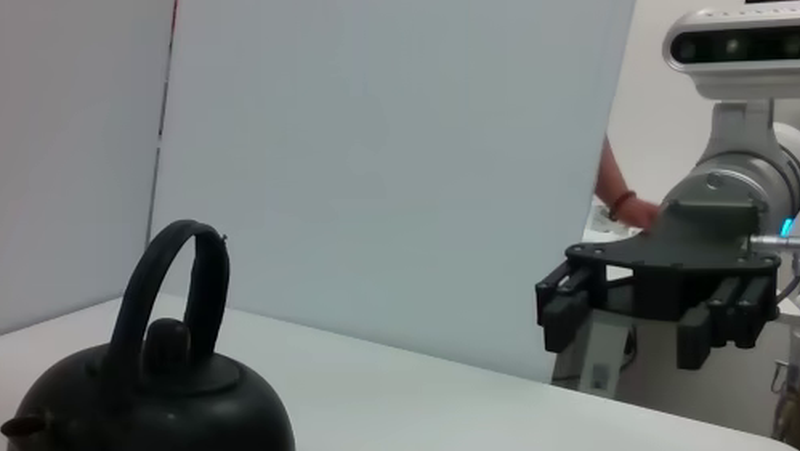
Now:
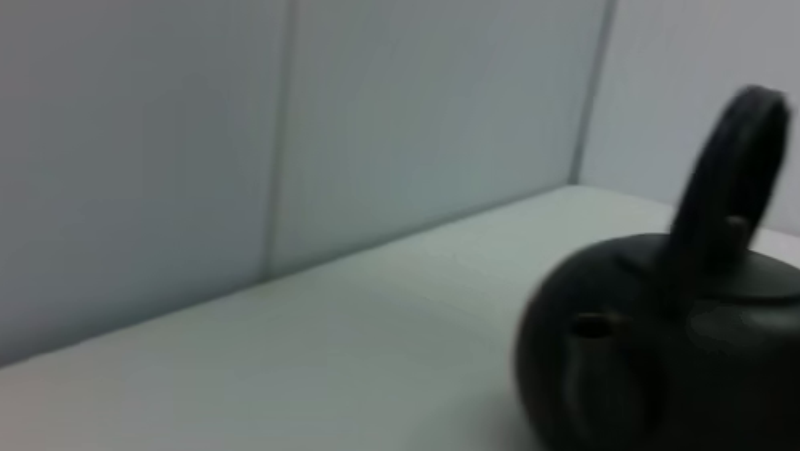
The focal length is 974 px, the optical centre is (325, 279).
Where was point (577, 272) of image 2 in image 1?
[53, 377]
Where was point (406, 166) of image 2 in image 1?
out of view
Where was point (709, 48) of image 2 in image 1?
[240, 169]
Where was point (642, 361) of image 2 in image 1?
out of view
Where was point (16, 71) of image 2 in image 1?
out of view
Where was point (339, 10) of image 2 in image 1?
out of view
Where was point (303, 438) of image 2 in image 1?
out of view
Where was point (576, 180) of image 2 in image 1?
hidden
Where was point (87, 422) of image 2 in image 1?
out of view
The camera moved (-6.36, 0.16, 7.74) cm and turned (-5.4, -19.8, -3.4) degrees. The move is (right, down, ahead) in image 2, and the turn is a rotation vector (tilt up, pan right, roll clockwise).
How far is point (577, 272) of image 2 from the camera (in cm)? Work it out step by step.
Same point in image 1: (53, 377)
Lens distortion: small
Corrected for the turn = (53, 377) rotated by (5.4, 19.8, 3.4) degrees = (395, 276)
Shift in x = 395 - 577 = -182 px
Pixels from centre = 395 - 325 = 70 px
Depth = (focal length * move right - pixels from centre * move ahead) / shift = (974 * (-6.36) - 70 * 7.74) / (-182) = (-6194.64 - 541.8) / (-182) = -6736.44 / (-182) = 37.0 cm
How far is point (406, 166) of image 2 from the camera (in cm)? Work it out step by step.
Same point in image 1: out of view, so can't triangulate
Estimated depth ≈ 62.8 cm
